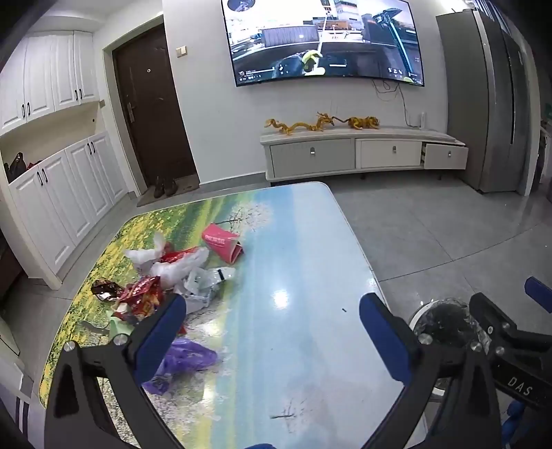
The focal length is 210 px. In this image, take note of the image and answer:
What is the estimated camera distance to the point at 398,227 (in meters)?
1.02

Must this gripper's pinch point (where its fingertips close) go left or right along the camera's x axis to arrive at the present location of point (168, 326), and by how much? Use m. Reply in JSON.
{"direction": "left", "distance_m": 0.049}

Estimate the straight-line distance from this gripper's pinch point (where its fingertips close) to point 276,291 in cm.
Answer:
14.1

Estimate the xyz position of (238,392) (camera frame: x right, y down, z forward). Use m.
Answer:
(-0.034, 0.157, 0.163)

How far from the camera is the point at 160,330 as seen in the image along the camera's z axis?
7.7 cm

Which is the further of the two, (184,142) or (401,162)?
(184,142)

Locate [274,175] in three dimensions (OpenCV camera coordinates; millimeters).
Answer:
(9, -388, 1413)

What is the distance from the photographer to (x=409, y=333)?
0.217ft

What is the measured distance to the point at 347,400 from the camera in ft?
0.46

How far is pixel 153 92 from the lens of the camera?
167.2 centimetres

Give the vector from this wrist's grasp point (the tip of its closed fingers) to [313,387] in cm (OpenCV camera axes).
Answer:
(3.8, 11.1, 2.9)

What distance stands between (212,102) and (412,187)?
5.455ft

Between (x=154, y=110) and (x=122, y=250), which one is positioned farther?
(x=154, y=110)

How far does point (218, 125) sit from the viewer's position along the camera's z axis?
1.45m

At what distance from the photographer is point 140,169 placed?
7.170 feet

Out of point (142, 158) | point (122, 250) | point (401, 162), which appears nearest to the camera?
point (122, 250)

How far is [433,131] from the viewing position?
1359 millimetres

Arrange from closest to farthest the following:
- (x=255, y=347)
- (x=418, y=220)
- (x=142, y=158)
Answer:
1. (x=255, y=347)
2. (x=418, y=220)
3. (x=142, y=158)

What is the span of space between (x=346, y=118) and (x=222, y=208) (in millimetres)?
1444

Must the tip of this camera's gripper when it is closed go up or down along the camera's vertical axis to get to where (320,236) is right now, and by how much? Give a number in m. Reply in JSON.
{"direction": "up", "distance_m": 0.029}

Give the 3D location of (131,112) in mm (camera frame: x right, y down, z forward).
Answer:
(-1655, -1410, 1774)

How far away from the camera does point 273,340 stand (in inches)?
8.25

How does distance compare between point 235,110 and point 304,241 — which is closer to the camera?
point 304,241

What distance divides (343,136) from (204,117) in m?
1.04

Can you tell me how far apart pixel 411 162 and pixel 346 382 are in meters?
1.70

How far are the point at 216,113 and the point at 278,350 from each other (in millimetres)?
1631

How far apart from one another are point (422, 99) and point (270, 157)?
59.74 inches
